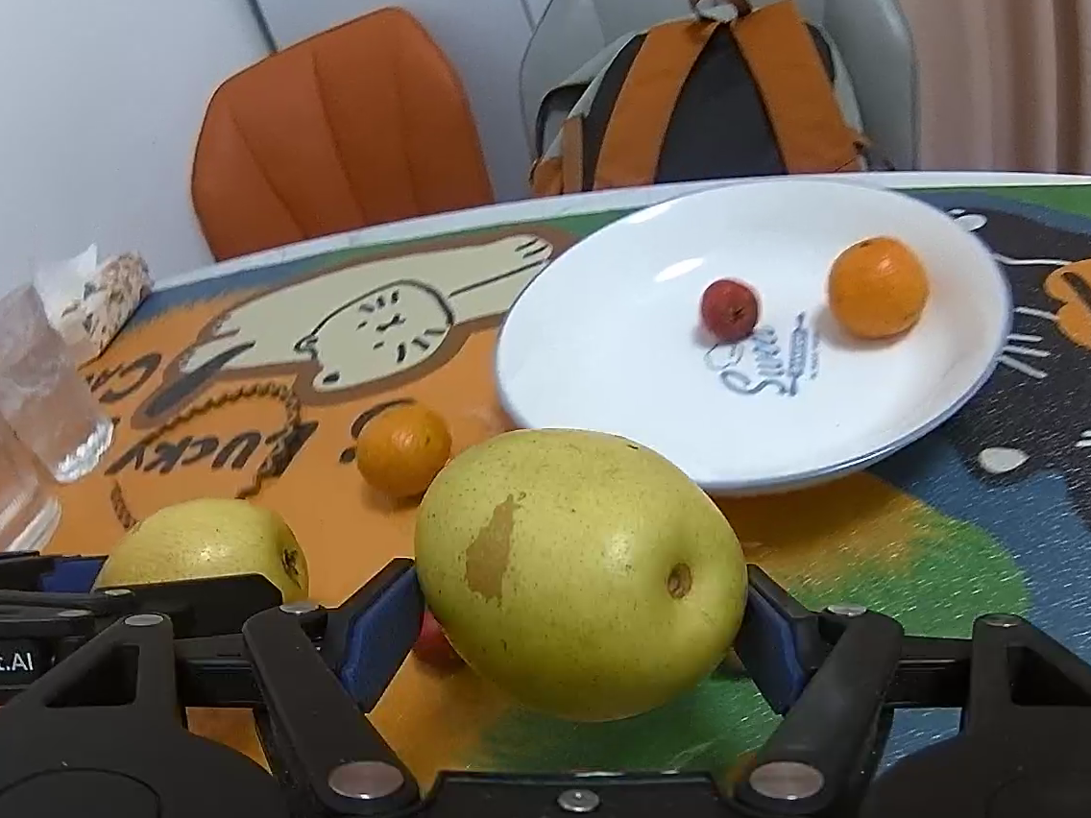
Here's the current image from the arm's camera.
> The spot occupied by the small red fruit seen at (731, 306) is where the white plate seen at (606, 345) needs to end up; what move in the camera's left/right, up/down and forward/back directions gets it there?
5.3 cm to the right, 1.5 cm up and 2.6 cm back.
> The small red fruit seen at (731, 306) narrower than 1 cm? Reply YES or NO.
NO.
